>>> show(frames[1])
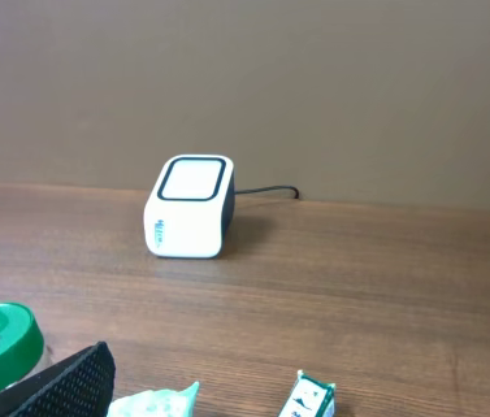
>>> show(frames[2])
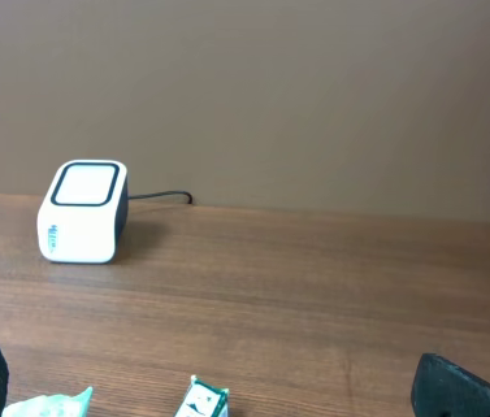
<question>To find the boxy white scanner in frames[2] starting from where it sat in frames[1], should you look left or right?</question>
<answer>left</answer>
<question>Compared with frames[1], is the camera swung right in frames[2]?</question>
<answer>yes</answer>
